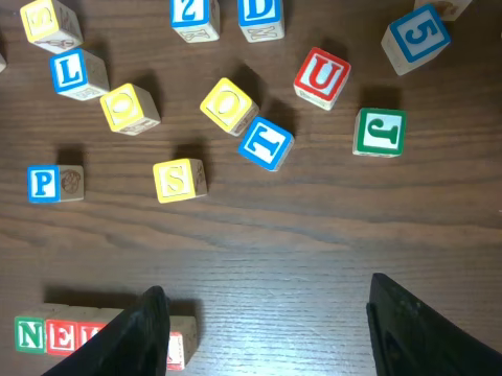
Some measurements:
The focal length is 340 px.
Can I get the width of the yellow-topped cube at (128, 103)?
Options: 39 mm | 126 mm | 21 mm | 70 mm
39 mm
How far apart are the wooden cube at (50, 24) and the block at (230, 108) in real space, point to point?
Options: 166 mm | 80 mm
166 mm
What's the depth to the block at (230, 108)?
Options: 410 mm | 147 mm | 685 mm | 245 mm
245 mm
